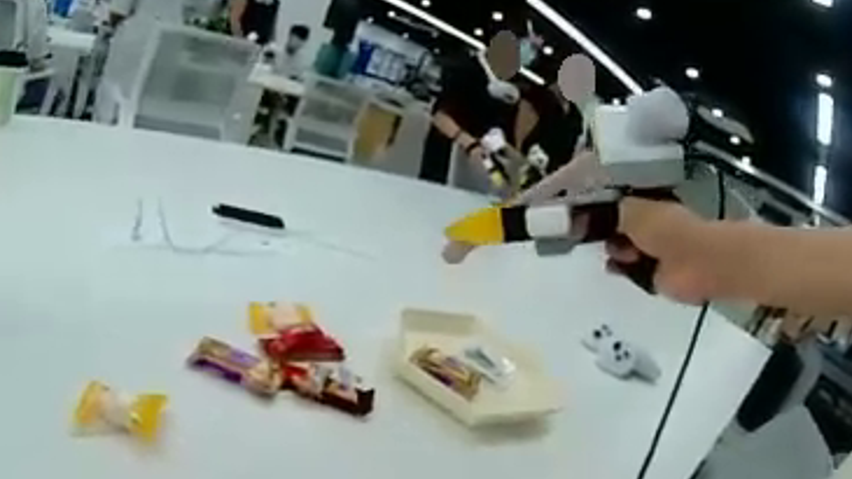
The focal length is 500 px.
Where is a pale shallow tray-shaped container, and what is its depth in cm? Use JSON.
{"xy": [512, 410], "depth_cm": 50.0}
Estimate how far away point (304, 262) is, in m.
0.68
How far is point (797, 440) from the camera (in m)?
0.49
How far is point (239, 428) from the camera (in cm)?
35.5
